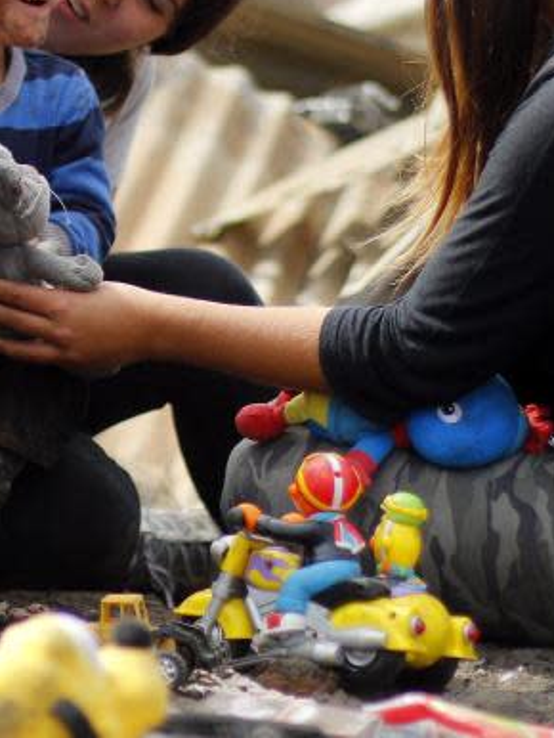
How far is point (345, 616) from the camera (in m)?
2.50
